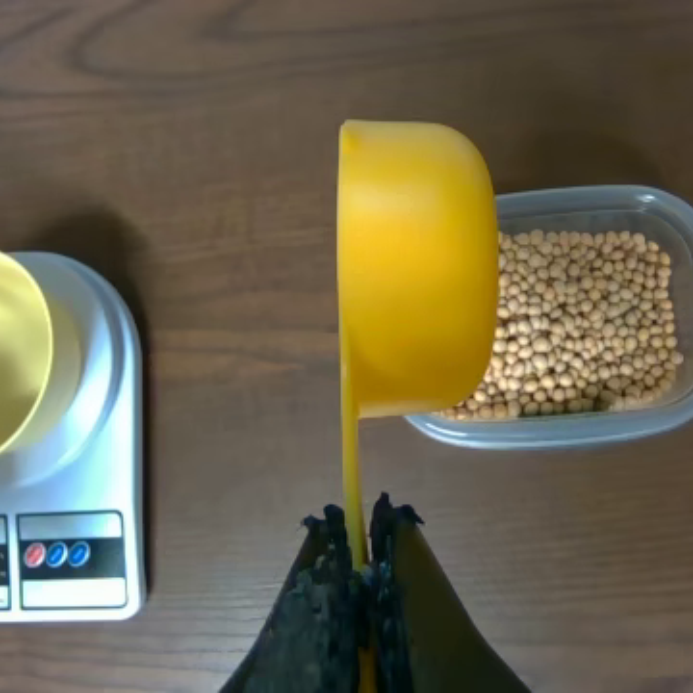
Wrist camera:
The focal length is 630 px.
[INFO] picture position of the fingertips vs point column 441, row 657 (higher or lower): higher
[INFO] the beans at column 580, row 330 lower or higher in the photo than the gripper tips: higher
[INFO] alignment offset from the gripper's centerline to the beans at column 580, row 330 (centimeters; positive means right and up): 11.6, -5.2
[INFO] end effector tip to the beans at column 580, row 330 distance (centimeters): 24.9
